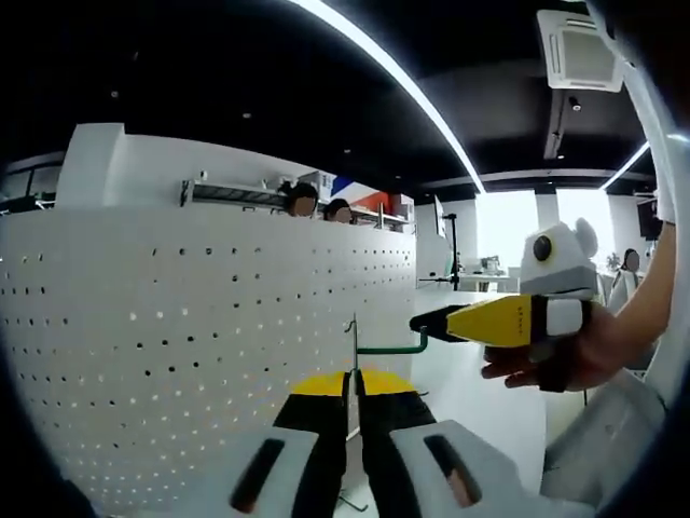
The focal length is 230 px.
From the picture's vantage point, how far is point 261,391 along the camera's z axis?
0.212 meters

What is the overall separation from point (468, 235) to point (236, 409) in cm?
575.1

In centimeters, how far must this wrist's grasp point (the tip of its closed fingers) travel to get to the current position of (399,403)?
5.8

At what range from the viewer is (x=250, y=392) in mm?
201

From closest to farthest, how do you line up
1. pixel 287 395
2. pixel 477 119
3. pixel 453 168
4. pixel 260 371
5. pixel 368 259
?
1. pixel 260 371
2. pixel 287 395
3. pixel 368 259
4. pixel 477 119
5. pixel 453 168

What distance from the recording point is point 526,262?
0.164 m

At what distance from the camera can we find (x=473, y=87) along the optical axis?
174.1 centimetres

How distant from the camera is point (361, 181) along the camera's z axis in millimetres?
4270

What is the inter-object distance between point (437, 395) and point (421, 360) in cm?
20.0

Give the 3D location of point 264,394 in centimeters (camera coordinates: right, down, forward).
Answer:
(-9.5, 14.7, 21.5)

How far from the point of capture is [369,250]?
0.361 meters

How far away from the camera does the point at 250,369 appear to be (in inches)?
8.06

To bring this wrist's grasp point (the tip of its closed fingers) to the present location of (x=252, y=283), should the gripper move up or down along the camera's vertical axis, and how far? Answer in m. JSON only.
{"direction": "up", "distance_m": 0.031}

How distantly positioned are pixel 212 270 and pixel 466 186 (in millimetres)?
5743

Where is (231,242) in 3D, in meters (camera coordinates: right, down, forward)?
(-0.110, -0.020, 0.194)

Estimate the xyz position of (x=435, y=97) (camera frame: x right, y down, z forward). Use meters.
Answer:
(1.031, -1.985, 2.052)

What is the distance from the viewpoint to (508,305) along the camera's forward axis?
0.085 meters

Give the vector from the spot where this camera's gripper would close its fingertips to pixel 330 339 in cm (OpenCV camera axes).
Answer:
(-2.2, 5.1, 17.1)

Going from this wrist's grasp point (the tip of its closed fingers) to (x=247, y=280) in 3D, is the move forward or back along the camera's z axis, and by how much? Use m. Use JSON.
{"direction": "forward", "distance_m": 0.083}

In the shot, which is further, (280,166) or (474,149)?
(474,149)

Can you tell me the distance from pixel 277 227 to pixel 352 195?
4.227 metres

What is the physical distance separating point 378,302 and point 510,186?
19.028 ft

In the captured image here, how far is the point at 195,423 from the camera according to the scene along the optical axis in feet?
0.480

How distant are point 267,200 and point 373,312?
2.684 m

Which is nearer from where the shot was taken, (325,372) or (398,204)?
(325,372)

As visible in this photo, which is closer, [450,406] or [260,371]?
[260,371]

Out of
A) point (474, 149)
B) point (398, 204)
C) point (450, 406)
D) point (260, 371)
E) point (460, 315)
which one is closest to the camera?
point (460, 315)
